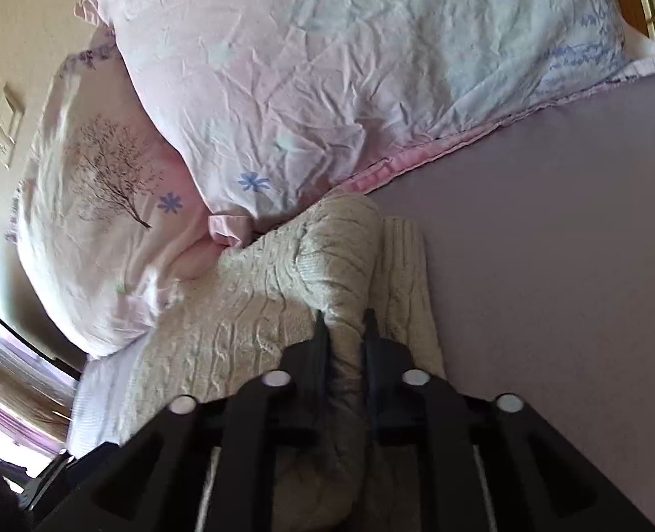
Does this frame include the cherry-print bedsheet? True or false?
false
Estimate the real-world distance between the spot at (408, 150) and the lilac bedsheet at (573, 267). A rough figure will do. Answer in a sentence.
A string stretched from the spot at (408, 150) to the lilac bedsheet at (573, 267) would measure 0.15 m.
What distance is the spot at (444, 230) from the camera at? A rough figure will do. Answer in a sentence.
The depth at the spot at (444, 230) is 0.18 m.
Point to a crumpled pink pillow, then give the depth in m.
(348, 41), 0.14 m
